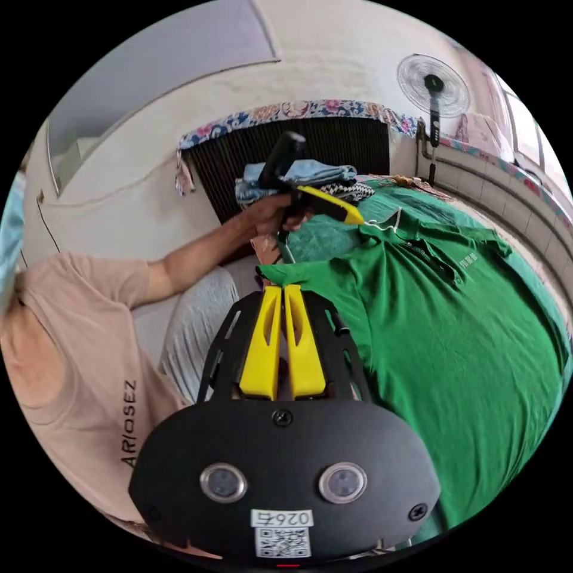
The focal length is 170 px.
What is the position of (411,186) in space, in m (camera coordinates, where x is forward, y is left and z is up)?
(0.698, -0.710, 0.595)

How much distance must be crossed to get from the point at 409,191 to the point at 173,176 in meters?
1.475

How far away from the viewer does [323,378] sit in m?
0.063

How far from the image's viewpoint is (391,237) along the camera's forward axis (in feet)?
1.434

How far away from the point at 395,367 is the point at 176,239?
4.979 feet

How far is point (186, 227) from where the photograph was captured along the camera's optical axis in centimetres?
111.3

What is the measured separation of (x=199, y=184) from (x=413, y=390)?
140.4 cm

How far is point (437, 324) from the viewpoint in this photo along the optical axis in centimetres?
25.3

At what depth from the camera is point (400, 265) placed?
0.369 m

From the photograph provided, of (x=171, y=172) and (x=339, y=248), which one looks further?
(x=171, y=172)

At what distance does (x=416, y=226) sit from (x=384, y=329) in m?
0.414

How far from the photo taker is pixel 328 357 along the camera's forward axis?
71 millimetres

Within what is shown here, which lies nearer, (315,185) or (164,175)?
(315,185)

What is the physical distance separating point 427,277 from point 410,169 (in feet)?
5.398

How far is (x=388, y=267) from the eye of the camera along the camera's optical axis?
359mm

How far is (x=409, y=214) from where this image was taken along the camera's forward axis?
0.463 meters

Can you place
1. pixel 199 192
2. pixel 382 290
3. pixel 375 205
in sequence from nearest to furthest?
pixel 382 290
pixel 375 205
pixel 199 192

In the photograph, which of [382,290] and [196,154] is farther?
[196,154]

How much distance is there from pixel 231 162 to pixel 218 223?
1.536ft

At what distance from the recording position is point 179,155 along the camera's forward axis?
2.305 ft

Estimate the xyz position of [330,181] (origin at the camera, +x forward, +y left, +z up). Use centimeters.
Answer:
(56.6, -16.7, 42.7)

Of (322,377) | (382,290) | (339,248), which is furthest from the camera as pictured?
(339,248)

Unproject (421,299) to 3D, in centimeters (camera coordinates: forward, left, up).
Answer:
(29.7, -29.1, -2.0)
